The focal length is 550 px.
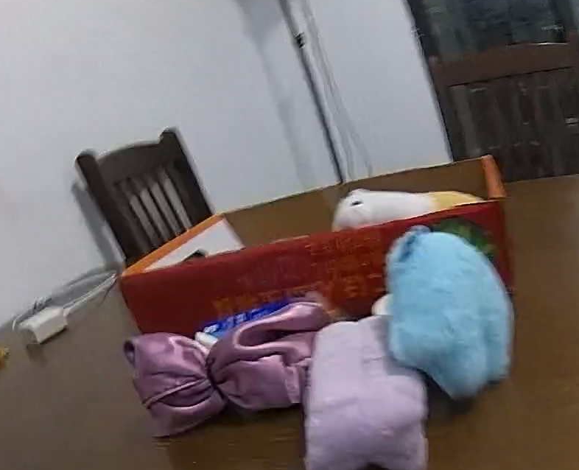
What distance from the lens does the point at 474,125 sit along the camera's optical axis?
1383mm

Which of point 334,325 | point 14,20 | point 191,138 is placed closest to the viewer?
point 334,325

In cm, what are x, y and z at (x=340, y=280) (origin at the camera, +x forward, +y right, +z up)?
(40.4, 3.8, -3.3)

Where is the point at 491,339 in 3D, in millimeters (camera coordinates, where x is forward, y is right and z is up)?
(250, 99, -47)

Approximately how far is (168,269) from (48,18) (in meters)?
0.96

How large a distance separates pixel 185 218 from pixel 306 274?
38.30 inches

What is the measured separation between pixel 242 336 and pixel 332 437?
0.10 metres

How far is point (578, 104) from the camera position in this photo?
1.20 metres

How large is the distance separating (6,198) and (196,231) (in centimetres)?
51.8

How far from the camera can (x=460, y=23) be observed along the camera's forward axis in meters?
1.96

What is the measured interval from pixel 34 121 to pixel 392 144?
1385mm

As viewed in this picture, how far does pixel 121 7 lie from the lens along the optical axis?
136.4 cm

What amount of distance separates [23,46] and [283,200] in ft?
2.48

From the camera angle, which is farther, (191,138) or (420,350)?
(191,138)

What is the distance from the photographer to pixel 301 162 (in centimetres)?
219.4

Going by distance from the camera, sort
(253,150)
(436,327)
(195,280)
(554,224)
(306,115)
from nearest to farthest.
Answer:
(436,327), (195,280), (554,224), (253,150), (306,115)

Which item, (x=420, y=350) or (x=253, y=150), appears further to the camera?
(x=253, y=150)

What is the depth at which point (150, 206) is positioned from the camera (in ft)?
4.00

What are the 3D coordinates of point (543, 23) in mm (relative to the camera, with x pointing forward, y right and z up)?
(1854, 967, 864)

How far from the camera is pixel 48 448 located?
0.34m

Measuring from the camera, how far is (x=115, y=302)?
0.71 meters

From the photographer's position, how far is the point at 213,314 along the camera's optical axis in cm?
44.6

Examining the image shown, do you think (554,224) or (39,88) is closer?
(554,224)
